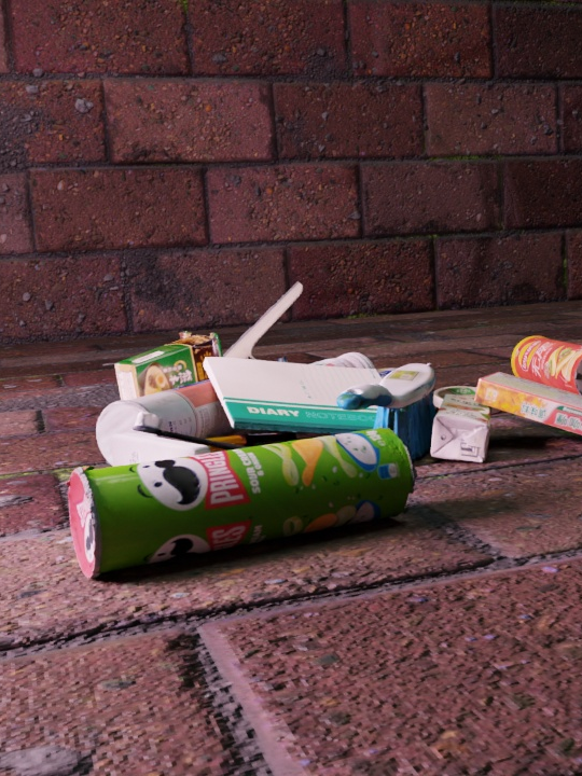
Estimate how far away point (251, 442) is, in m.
1.040
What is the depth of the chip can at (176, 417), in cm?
104.5
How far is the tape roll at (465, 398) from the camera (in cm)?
121.3
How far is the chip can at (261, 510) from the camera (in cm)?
69.2
